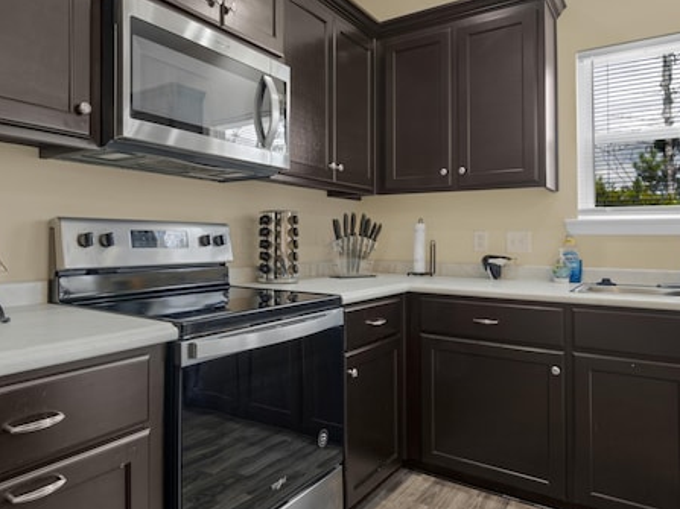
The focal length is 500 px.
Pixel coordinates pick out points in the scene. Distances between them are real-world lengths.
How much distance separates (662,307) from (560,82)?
134cm

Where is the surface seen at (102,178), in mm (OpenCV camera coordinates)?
(-872, -279, 1775)

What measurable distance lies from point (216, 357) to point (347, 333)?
2.50 feet

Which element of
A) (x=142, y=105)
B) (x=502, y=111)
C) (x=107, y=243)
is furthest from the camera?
(x=502, y=111)

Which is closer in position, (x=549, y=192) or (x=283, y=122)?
(x=283, y=122)

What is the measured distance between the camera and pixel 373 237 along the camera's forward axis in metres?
2.90

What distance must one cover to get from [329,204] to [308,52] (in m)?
0.98

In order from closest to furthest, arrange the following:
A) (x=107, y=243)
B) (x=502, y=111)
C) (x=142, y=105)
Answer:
(x=142, y=105) → (x=107, y=243) → (x=502, y=111)

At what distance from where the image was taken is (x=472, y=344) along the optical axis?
2298 mm

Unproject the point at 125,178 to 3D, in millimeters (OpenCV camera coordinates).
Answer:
(-823, -292, 1860)

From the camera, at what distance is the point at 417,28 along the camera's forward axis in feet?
8.97

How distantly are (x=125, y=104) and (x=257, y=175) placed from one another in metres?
0.73

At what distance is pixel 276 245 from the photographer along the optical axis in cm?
237

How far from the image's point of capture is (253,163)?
6.00 ft

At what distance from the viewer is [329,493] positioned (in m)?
1.86

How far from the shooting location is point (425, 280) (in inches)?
107

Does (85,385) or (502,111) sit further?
(502,111)

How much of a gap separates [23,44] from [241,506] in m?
1.39

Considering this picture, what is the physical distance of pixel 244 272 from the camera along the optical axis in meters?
2.37

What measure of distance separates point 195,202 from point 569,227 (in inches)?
74.4

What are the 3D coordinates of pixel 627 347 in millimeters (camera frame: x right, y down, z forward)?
(1085, 349, 2013)

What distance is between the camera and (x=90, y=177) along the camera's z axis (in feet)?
5.70
